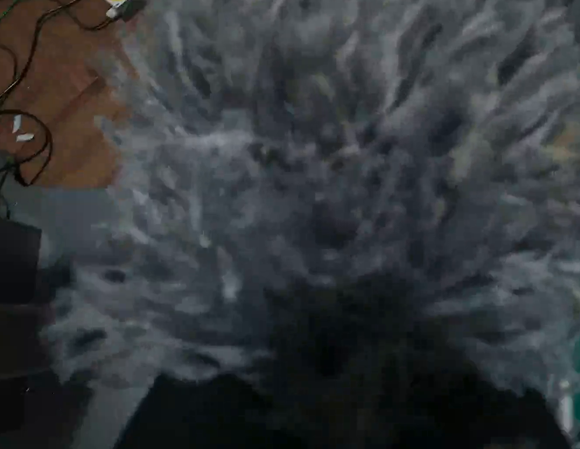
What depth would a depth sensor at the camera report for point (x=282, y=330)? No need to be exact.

Around 7 centimeters.

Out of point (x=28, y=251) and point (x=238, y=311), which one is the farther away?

Point (x=28, y=251).

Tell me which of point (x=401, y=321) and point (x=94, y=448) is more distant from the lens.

Point (x=94, y=448).

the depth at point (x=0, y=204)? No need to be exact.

Around 82 centimeters.

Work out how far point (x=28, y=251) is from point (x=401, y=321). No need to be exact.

Around 83 centimeters.

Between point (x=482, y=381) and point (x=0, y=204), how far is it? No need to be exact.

Around 96 centimeters.

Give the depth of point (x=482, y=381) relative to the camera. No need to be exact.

Around 7 centimeters.

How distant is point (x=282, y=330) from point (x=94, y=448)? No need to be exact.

Around 85 centimeters.

